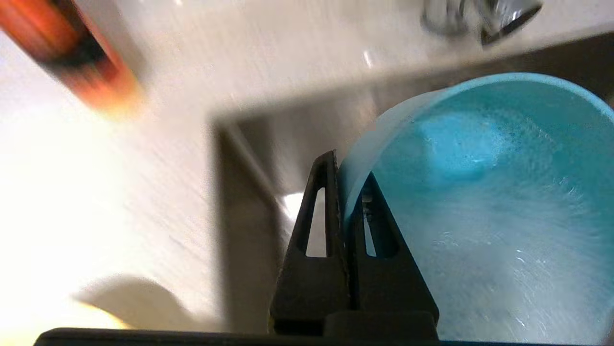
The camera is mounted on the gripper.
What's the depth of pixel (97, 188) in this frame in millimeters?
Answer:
approximately 282 mm
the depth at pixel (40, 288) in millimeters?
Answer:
approximately 248 mm
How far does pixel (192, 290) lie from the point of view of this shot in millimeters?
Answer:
approximately 230 mm
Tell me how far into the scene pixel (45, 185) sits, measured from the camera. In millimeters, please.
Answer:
approximately 291 mm
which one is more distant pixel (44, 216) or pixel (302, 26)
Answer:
pixel (302, 26)
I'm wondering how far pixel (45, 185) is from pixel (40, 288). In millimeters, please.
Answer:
approximately 99 mm
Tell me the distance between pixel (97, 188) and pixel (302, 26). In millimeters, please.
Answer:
approximately 261 mm
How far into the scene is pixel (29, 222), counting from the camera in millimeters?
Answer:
approximately 276 mm
